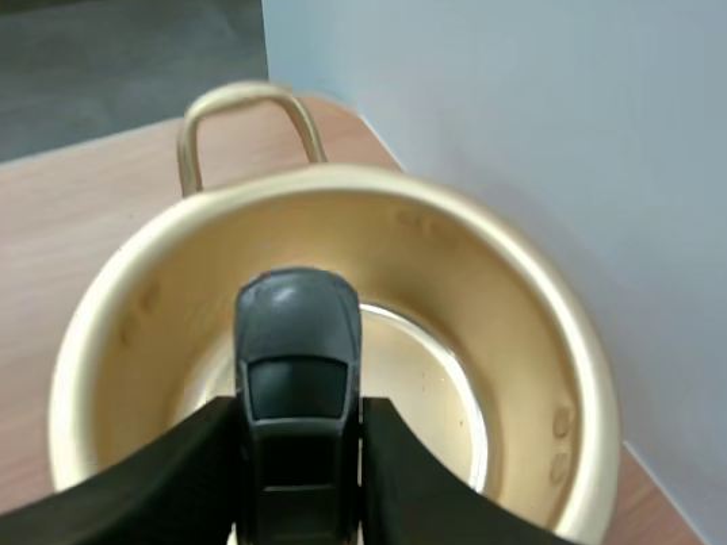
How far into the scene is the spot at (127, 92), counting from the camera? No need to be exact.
1413 millimetres
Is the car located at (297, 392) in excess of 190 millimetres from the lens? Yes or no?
no
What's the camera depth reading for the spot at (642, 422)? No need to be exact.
207 millimetres
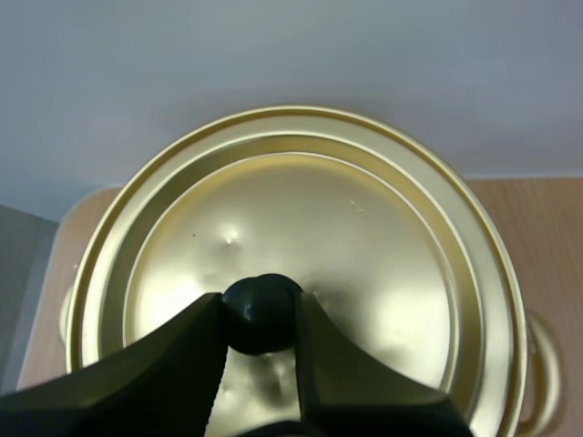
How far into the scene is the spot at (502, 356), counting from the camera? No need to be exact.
129 millimetres
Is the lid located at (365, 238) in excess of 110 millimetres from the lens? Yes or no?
yes
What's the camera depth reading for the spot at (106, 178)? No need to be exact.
275 millimetres
